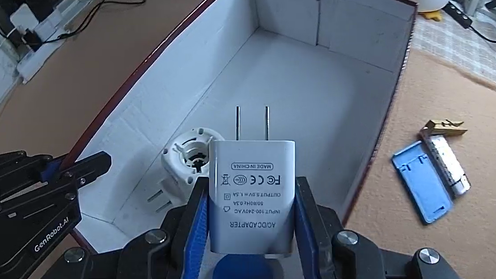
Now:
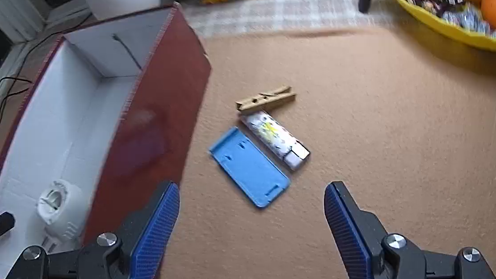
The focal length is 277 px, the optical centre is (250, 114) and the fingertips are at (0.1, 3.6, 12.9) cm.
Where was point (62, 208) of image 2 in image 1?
[210, 165]
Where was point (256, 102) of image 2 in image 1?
[444, 126]
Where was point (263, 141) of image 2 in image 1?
[439, 163]
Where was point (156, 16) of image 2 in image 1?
[382, 1]
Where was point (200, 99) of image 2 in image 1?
[391, 101]
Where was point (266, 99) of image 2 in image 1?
[450, 126]
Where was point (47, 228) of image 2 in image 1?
[168, 183]
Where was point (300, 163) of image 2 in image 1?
[462, 193]
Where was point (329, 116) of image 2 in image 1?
[483, 160]
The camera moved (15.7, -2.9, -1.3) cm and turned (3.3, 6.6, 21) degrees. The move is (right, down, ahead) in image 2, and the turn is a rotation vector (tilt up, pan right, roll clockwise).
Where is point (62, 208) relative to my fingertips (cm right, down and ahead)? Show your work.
Same point in image 1: (210, 165)
Lens distortion: too large to triangulate
Depth: about 22.0 cm
Right of the camera: about -19.0 cm
Down from the camera: about 9.5 cm
From the fingertips = (right, down, depth) - fingertips = (-19.0, 9.5, 22.0) - (0.1, 3.6, 12.9) = (-19.1, 5.9, 9.1) cm
Between the fingers? no
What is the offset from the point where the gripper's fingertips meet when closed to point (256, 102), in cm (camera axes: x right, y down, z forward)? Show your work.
Same point in image 1: (444, 126)
Lens distortion: too large to triangulate
Depth: about 26.4 cm
Right of the camera = (x - centre x) * depth / focal length = (256 - 250) * 26.4 / 277 = 0.6 cm
Down from the camera = (y - centre y) * depth / focal length = (102 - 114) * 26.4 / 277 = -1.1 cm
From the fingertips = (right, down, depth) - fingertips = (0.6, -1.1, 26.4) - (0.1, 3.6, 12.9) = (0.5, -4.7, 13.5) cm
Between the fingers? no
